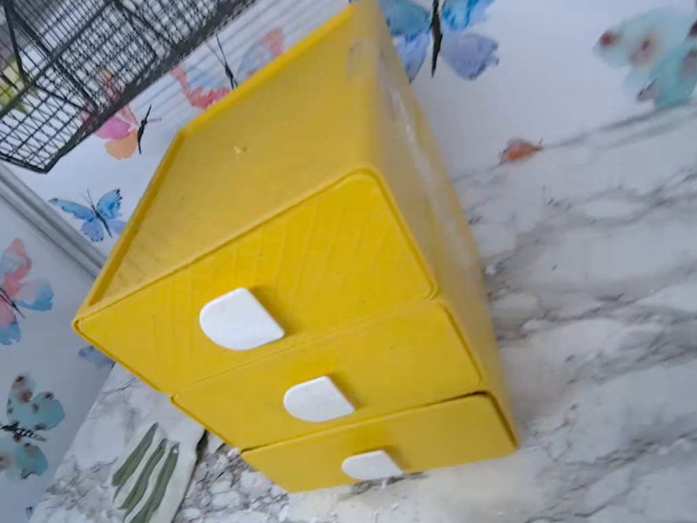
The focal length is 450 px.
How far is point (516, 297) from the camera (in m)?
0.378
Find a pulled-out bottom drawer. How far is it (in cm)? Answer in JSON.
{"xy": [449, 434], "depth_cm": 28.9}
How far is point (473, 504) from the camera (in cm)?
30.0
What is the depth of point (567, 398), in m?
0.307
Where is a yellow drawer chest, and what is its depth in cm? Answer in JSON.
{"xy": [287, 301], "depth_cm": 21.7}
